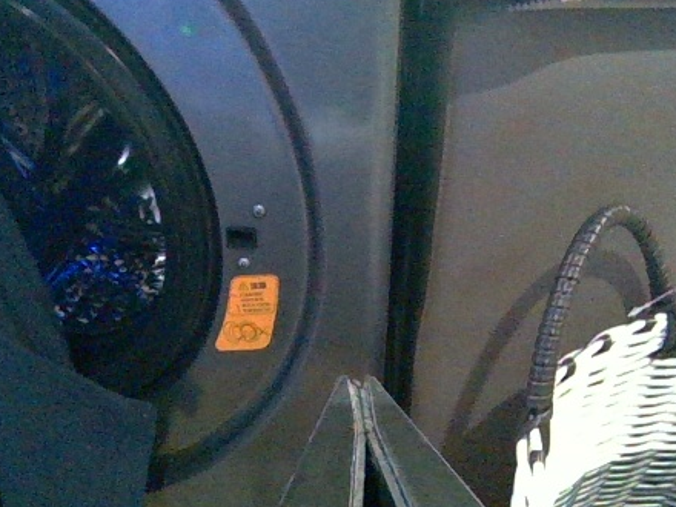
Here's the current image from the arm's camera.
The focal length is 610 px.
Checking the washing machine located at (x=306, y=155) against pixel (x=206, y=460), the farther from the camera turns out to be pixel (x=206, y=460).
The segment joining the washing machine located at (x=306, y=155) and the white woven basket located at (x=659, y=449) has a length of 32 centimeters.
The white woven basket located at (x=659, y=449) has a depth from the camera of 44 centimeters.
distance from the grey cabinet located at (x=567, y=155) to pixel (x=206, y=460) is roughly 34 centimeters
Measured from the camera, the farther of pixel (x=286, y=352) and the grey cabinet located at (x=567, y=155) is pixel (x=286, y=352).
Pixel (x=6, y=19) lies at a distance from pixel (x=372, y=69) of about 20 centimeters.
